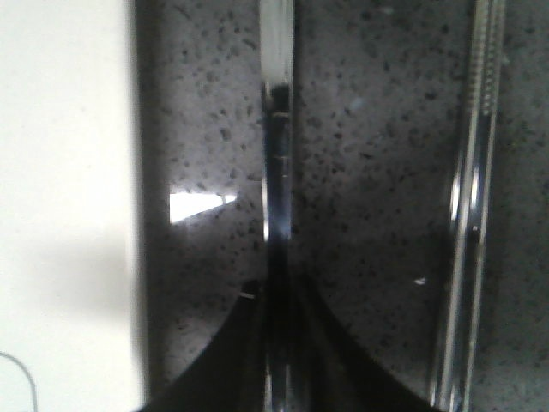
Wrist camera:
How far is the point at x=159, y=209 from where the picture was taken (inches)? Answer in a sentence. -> Along the camera's viewing axis, the point at x=159, y=209 is 4.8 in out.
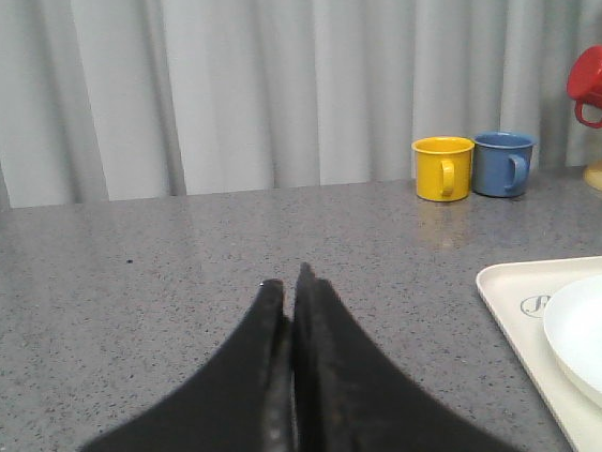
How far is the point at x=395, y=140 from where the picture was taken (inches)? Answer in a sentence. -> Along the camera's viewing axis, the point at x=395, y=140 is 29.7 in out.
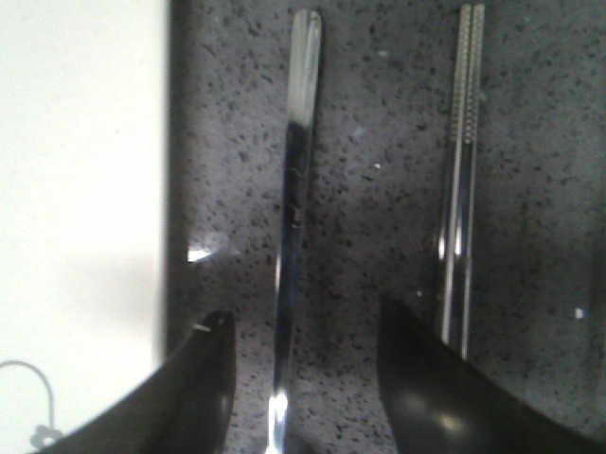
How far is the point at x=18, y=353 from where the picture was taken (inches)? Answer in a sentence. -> Along the camera's viewing axis, the point at x=18, y=353 is 6.0 in out.
